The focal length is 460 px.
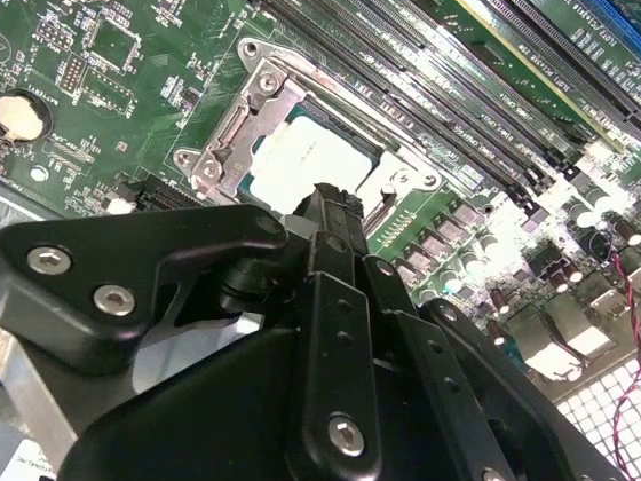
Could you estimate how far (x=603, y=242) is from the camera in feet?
0.676

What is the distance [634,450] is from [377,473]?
0.186 meters

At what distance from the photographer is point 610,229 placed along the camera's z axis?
21.6 cm

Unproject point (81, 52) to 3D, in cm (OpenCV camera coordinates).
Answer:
(-9.5, -7.5, 17.5)

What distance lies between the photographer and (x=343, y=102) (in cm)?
18.2

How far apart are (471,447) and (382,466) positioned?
0.56 inches

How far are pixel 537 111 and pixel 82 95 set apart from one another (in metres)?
0.184

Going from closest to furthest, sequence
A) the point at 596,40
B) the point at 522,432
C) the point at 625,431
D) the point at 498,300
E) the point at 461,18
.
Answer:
the point at 522,432
the point at 461,18
the point at 596,40
the point at 625,431
the point at 498,300

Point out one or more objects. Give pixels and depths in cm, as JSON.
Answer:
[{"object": "cpu", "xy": [303, 154], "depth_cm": 18.8}, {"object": "cover", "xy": [235, 138], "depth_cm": 18.7}]

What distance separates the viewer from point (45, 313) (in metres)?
0.062

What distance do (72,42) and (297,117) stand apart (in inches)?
3.67

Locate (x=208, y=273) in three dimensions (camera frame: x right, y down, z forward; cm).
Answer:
(-2.6, 0.8, 10.5)

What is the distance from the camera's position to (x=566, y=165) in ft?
0.601

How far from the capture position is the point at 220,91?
0.182 m

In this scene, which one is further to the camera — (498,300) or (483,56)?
(498,300)

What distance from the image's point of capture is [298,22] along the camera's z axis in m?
0.167

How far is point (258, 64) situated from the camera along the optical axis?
0.172 meters

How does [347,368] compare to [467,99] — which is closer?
[347,368]
